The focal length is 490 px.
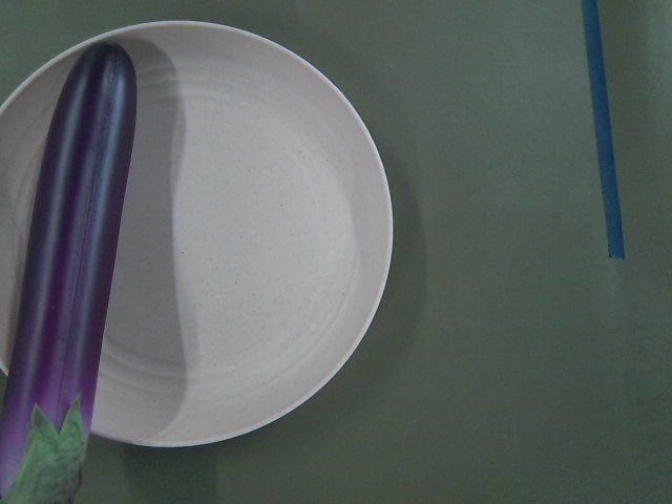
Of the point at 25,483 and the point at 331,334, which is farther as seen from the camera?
the point at 331,334

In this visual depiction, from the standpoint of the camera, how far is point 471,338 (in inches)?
11.74

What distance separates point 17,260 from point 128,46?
0.14 m

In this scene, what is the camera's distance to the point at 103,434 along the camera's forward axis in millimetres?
249

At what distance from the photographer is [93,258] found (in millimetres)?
244

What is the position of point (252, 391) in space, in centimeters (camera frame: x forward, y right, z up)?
(27.5, -4.7, -7.7)

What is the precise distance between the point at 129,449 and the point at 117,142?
17.1 cm

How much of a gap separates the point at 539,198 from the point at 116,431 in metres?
0.28

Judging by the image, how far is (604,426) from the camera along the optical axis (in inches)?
11.75

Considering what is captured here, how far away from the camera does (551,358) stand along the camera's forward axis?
30.0cm

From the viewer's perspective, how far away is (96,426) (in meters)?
0.25

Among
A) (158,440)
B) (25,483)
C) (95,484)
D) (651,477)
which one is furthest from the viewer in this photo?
(651,477)

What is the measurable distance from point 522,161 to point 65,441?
0.969 feet

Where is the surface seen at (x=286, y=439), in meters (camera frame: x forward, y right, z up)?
(0.283, -0.029, -0.107)

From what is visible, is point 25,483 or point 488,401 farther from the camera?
point 488,401

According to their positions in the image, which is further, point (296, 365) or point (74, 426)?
point (296, 365)

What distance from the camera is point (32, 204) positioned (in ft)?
0.91

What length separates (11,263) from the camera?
271mm

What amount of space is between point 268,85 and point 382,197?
99mm

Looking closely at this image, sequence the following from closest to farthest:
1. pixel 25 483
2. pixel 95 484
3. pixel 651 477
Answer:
pixel 25 483
pixel 95 484
pixel 651 477

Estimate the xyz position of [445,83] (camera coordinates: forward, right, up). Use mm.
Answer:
(314, 70, 110)

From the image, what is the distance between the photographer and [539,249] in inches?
12.11

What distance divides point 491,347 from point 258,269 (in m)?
0.15
